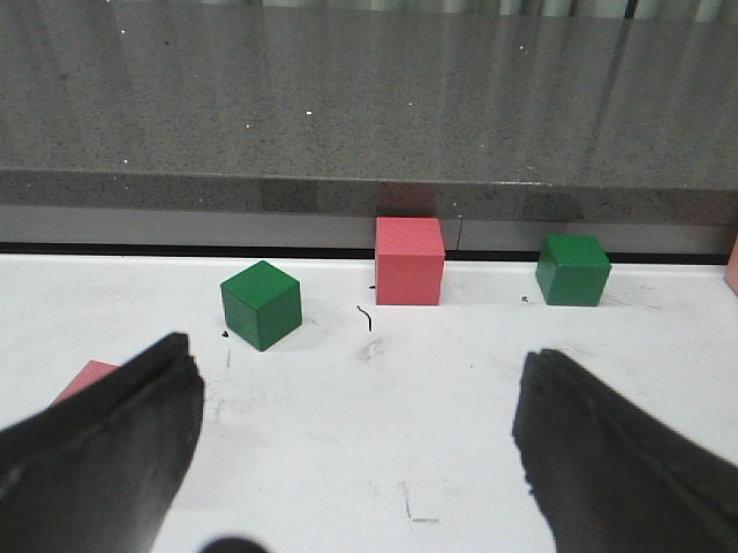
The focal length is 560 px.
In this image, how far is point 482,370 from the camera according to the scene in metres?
0.47

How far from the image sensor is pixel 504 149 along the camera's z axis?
58.8 centimetres

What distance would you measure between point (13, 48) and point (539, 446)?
0.93m

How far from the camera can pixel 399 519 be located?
36.5 cm

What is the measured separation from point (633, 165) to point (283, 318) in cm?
37.7

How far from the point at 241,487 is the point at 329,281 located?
0.729ft

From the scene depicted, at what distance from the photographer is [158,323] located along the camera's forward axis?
0.50m

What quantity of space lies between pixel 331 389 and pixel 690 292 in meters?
0.37

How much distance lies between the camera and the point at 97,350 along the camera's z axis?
47.5cm

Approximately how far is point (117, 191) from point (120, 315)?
4.66 inches

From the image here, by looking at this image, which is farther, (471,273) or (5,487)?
(471,273)

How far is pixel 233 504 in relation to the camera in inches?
14.57

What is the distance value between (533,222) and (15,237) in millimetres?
520

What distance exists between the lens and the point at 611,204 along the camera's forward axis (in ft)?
1.79

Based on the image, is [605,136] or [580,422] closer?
[580,422]

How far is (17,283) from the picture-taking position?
539mm

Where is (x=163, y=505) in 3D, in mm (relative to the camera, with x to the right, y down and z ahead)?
(-35, 43, 97)

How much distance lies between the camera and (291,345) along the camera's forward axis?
1.594ft

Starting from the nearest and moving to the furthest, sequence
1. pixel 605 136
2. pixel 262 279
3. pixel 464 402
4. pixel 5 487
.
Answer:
pixel 5 487 < pixel 464 402 < pixel 262 279 < pixel 605 136

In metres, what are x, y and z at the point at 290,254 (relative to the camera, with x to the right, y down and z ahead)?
(-0.084, 0.003, 0.591)

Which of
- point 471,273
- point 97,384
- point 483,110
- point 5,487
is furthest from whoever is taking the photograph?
point 483,110

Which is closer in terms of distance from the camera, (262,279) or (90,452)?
(90,452)

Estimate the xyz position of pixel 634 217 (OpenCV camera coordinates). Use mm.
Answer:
(258, -33, 556)
